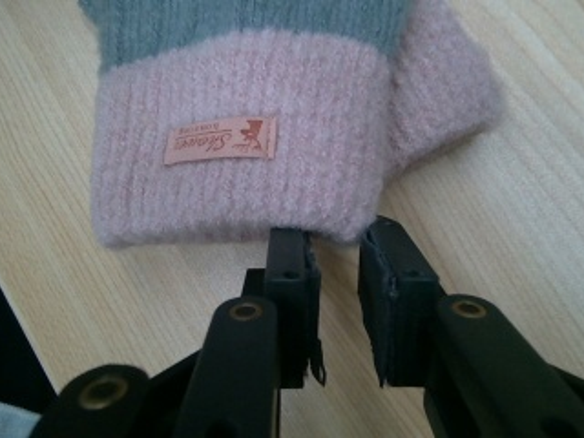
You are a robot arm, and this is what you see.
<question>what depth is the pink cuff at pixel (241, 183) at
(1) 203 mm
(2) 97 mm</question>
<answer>(2)</answer>
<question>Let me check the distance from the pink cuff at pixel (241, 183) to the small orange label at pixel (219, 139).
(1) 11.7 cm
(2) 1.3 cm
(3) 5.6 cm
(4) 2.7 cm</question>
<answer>(2)</answer>
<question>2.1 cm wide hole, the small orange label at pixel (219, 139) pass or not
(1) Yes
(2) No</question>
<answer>(1)</answer>
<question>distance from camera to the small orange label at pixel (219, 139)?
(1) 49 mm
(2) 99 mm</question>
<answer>(2)</answer>
